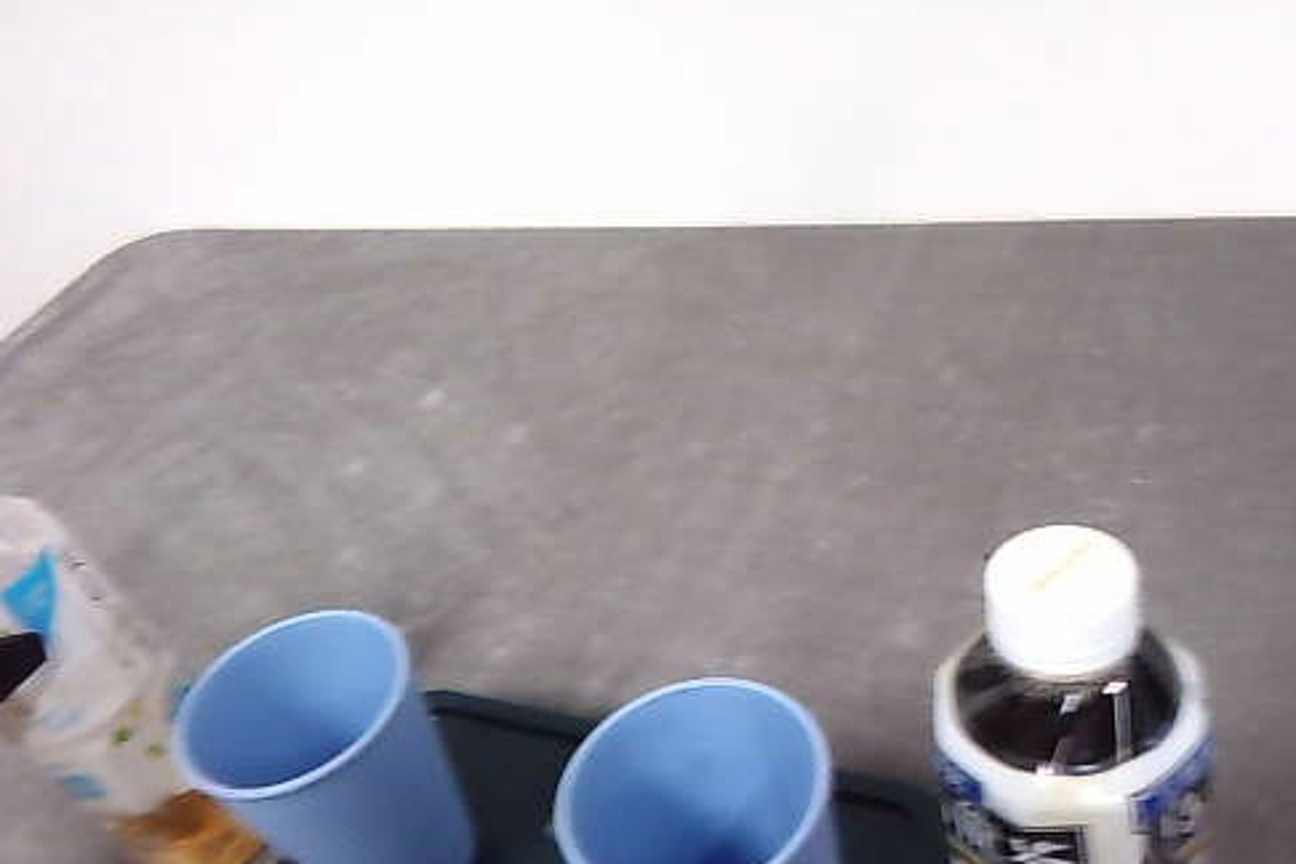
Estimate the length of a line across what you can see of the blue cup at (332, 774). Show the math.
Physical size ≈ 7.2 cm
Endpoints: (234, 810), (437, 736)
Apparent size = √((437 − 234)² + (810 − 736)²) = 216 px
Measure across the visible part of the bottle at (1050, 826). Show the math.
Physical size ≈ 5.8 cm
Endpoints: (950, 840), (1201, 806)
Apparent size = √((1201 − 950)² + (840 − 806)²) = 253 px
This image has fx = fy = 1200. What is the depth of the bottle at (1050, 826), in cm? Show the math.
Depth = focal length × physical size / apparent size = 1200 × 5.8 / 253 = 27.5 cm
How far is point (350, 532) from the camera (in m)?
0.654
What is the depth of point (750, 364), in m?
0.684
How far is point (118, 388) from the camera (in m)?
0.815
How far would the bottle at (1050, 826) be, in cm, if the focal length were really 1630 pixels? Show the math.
Depth = focal length × physical size / apparent size = 1630 × 5.8 / 253 = 37.4 cm
